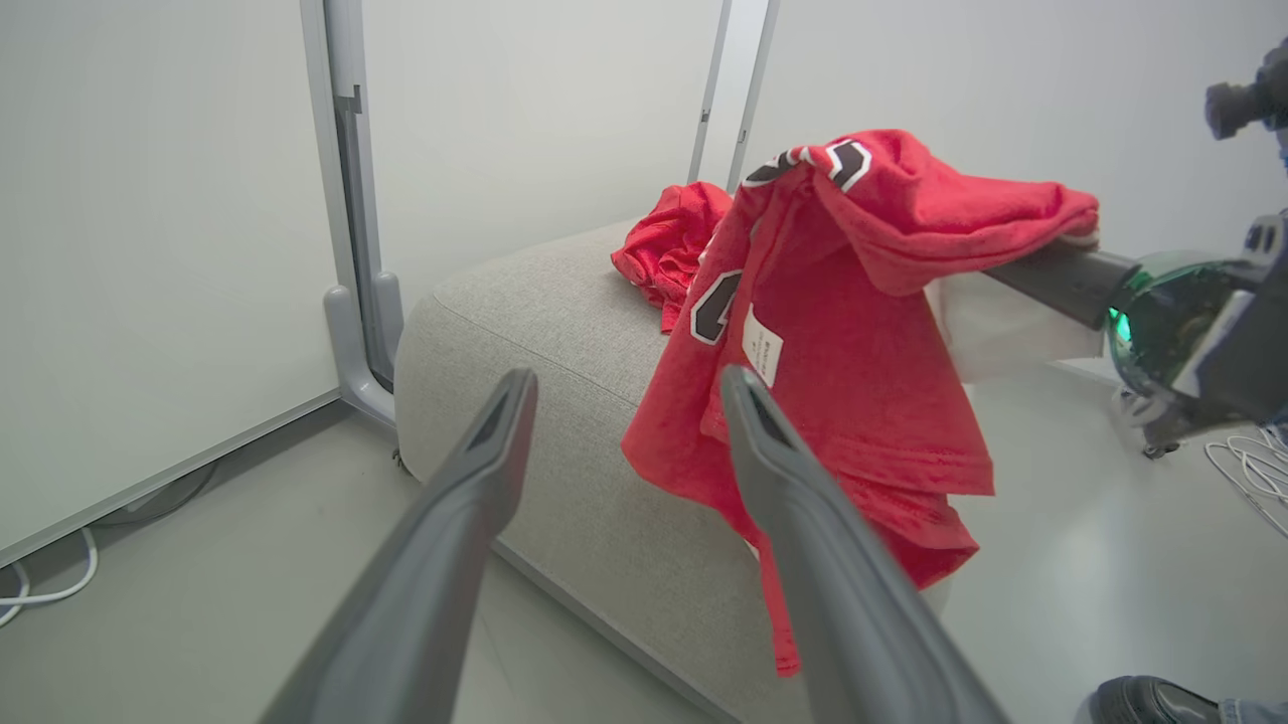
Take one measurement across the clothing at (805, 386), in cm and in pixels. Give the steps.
True size ~ 14.9 cm
Edges: (671, 337), (987, 454)
Apparent size = sqrt((987 - 671)**2 + (454 - 337)**2) = 337 px
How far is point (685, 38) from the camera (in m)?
1.22
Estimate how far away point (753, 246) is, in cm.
20.8
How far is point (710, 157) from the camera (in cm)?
152.5
